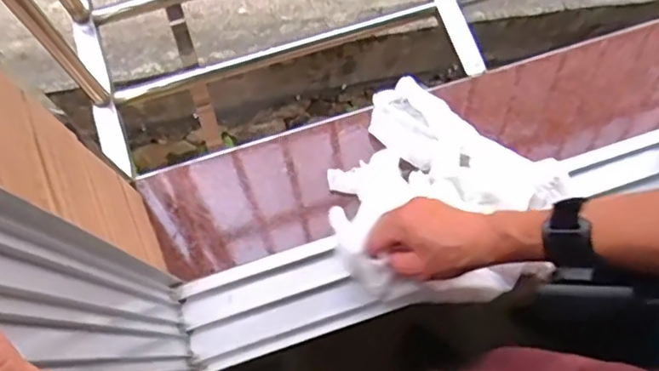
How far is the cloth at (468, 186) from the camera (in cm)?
63.3
